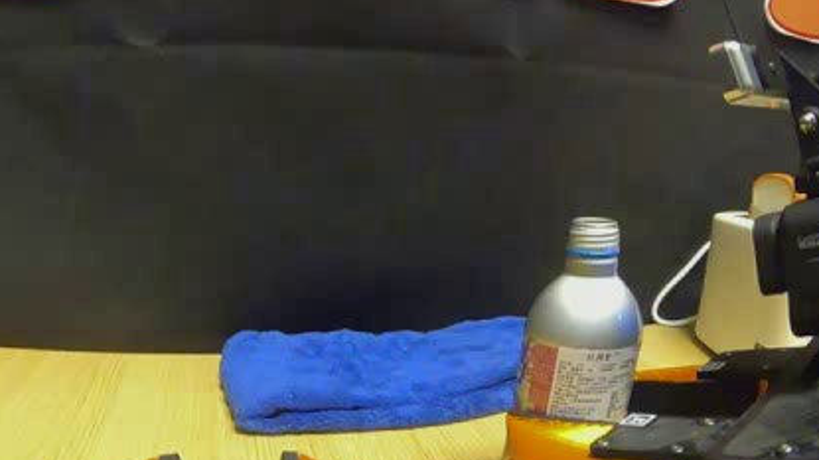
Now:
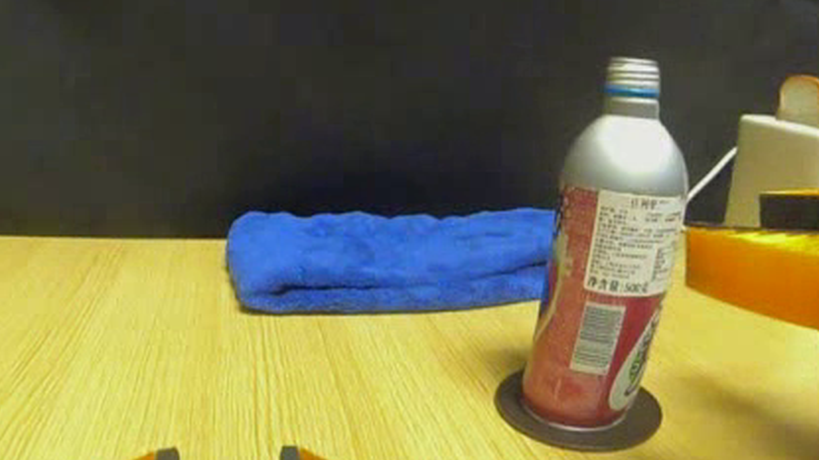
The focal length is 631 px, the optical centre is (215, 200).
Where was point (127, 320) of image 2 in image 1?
[129, 439]
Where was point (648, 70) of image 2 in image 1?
[606, 231]
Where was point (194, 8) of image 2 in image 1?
[188, 134]
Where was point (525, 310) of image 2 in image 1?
[501, 425]
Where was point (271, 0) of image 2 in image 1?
[262, 127]
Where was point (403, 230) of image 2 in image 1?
[388, 347]
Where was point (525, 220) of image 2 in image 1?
[505, 329]
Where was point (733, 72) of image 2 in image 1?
[706, 170]
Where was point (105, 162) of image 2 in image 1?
[103, 278]
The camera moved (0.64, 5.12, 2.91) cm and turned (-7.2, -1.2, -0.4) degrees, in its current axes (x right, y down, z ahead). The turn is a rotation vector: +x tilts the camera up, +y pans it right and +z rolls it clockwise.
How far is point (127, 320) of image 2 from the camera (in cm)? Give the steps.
Same point in image 1: (129, 439)
Lens distortion: too large to triangulate
Depth by eye ≈ 44.5 cm
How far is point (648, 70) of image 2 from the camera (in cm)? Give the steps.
Same point in image 1: (606, 231)
Lens distortion: too large to triangulate
Depth by eye ≈ 22.3 cm
